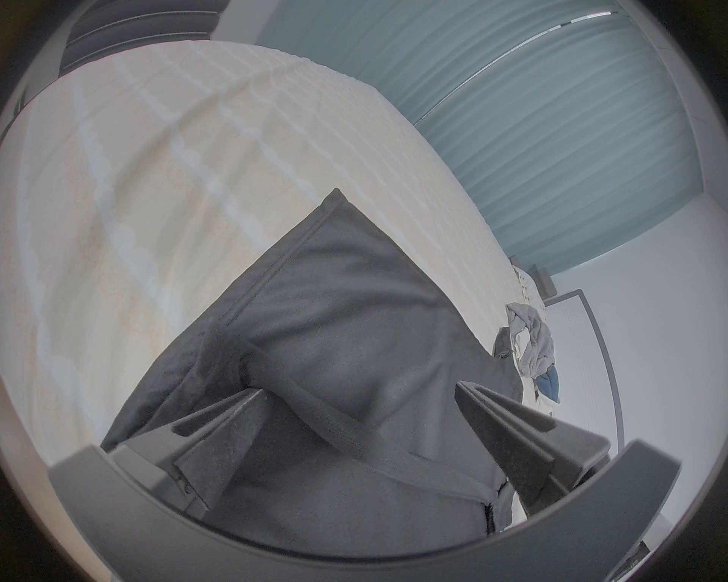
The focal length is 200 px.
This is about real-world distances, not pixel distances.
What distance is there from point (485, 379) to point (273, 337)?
0.326m

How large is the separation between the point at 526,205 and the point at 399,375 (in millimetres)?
1667

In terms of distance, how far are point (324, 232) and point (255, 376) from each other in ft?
0.404

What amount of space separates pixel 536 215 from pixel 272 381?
1.818 metres

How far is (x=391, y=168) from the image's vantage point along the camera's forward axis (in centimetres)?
34.0

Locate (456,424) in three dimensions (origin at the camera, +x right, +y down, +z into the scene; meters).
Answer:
(0.110, 0.157, 0.192)

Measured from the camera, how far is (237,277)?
112 mm

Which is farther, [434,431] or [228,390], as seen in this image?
[434,431]

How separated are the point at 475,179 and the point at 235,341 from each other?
1587 mm

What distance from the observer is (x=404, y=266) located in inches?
8.78

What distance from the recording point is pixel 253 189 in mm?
142

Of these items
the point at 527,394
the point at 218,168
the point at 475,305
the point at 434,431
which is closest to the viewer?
the point at 218,168

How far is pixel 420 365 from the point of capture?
18.6 cm

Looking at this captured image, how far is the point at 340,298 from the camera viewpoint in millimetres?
152

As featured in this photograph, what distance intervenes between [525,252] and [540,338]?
1320mm

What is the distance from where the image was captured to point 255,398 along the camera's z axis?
0.248 feet

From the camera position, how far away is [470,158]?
107.6 cm

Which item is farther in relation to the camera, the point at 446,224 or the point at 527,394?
the point at 527,394

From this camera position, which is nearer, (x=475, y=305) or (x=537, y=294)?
(x=475, y=305)

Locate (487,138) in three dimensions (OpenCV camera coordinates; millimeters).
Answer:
(810, -995, 949)

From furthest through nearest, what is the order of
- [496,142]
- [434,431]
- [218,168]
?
[496,142], [434,431], [218,168]

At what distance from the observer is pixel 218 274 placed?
10.6 cm

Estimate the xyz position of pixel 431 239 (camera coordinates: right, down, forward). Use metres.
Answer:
(0.117, -0.089, 0.325)
